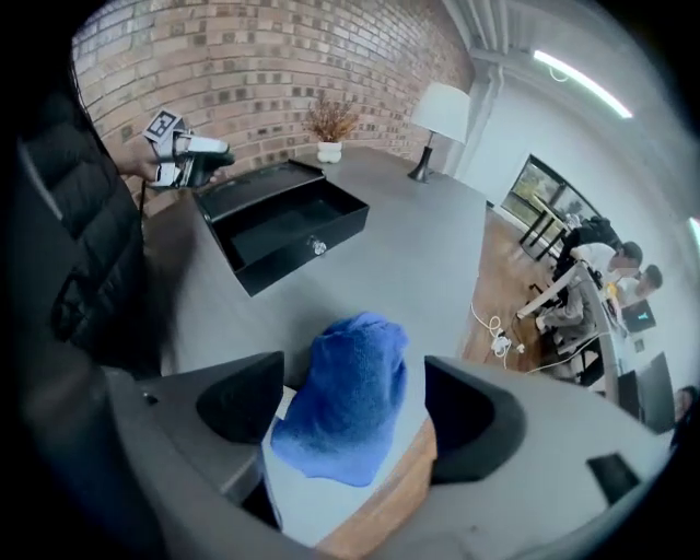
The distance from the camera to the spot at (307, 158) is 655 millimeters.
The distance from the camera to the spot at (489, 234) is 1964 millimeters.
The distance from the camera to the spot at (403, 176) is 600 millimeters.
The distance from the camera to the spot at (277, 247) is 268 millimeters.
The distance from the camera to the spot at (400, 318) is 218 millimeters.
